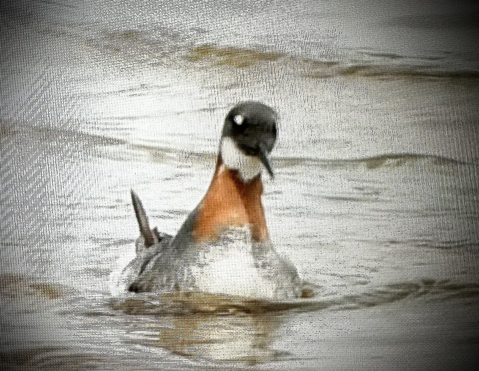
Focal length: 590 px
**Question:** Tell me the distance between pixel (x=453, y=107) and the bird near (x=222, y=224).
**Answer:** 12.0 cm

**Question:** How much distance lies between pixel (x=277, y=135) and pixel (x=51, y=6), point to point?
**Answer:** 11.4 cm

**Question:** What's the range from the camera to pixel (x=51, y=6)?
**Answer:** 25.8 cm

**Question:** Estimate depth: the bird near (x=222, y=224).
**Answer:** 25.9 cm

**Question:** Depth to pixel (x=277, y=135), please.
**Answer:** 26.2 cm

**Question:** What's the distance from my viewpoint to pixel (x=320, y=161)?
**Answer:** 26.4 cm

